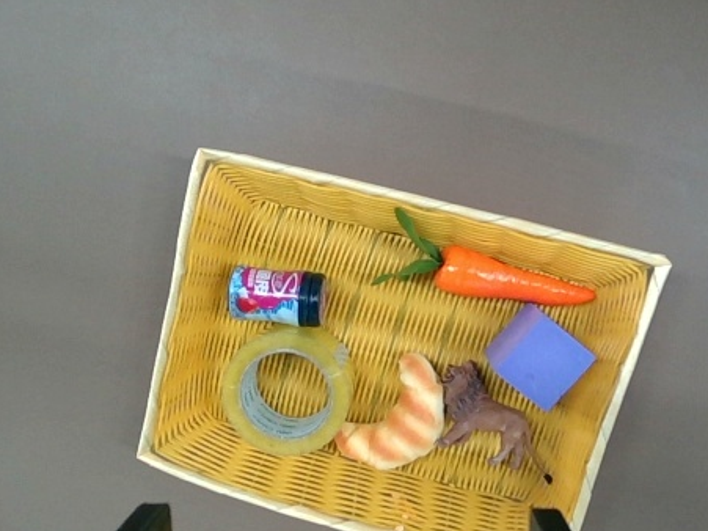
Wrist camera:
(1) From this photo, how wide is the tape? Tell me briefly.
Solution: The breadth of the tape is about 111 millimeters.
(2) Give me the range from the camera to the tape. Tell me briefly.
Solution: Measured from the camera, the tape is 538 millimeters away.
(3) How far away does the yellow basket sit from the point where this was shot? Tell me briefly.
Solution: The distance from the camera to the yellow basket is 547 millimeters.
